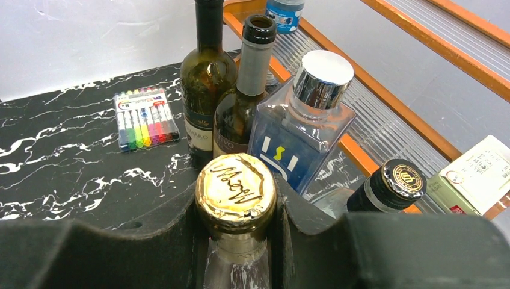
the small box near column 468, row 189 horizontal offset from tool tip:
right: 23.1 cm
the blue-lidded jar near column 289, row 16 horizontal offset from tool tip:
right: 7.0 cm
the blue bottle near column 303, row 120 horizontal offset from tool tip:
right: 4.0 cm
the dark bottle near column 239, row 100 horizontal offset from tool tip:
left: 0.7 cm
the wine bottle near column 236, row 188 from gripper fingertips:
5.1 cm
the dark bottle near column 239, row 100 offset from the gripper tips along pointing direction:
12.5 cm
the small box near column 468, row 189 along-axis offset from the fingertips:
5.4 cm
